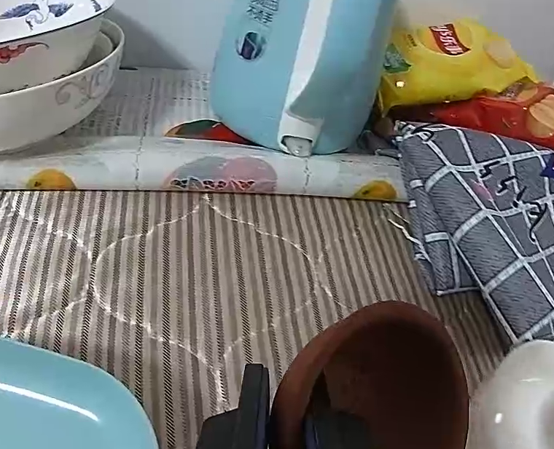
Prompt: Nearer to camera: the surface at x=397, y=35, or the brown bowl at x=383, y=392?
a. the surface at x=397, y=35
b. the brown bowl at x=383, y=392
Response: b. the brown bowl at x=383, y=392

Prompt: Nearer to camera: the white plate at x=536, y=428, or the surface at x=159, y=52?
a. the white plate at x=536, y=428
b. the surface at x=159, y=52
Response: a. the white plate at x=536, y=428

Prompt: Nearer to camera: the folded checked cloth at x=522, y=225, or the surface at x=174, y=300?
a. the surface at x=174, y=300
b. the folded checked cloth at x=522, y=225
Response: a. the surface at x=174, y=300

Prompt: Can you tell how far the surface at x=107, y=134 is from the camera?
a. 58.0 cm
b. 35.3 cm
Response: b. 35.3 cm

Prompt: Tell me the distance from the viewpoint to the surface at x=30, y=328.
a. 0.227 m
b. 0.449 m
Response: a. 0.227 m

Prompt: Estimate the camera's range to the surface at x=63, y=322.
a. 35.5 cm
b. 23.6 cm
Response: b. 23.6 cm

